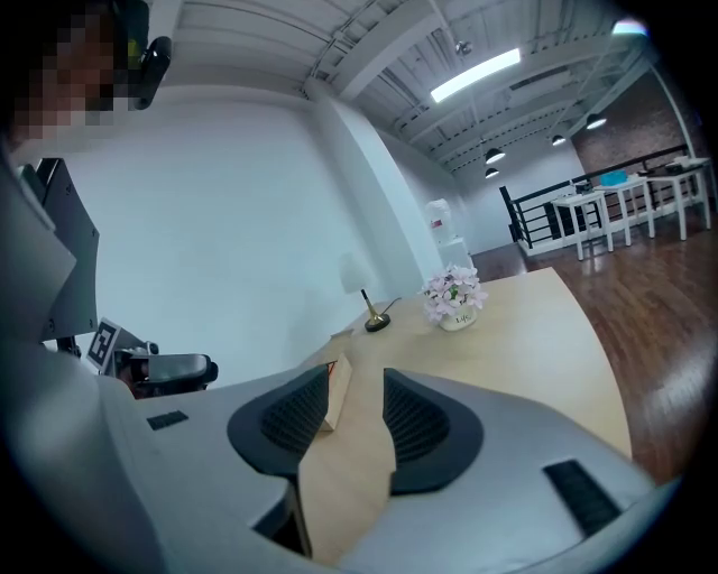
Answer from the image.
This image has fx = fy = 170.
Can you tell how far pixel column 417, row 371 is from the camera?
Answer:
about 16.1 inches
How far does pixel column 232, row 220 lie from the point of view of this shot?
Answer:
about 26.7 inches
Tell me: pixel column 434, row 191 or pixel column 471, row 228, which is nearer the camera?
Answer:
pixel column 434, row 191
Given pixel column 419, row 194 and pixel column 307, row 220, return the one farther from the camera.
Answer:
pixel column 419, row 194
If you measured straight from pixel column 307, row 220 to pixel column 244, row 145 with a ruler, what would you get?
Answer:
about 25.4 inches
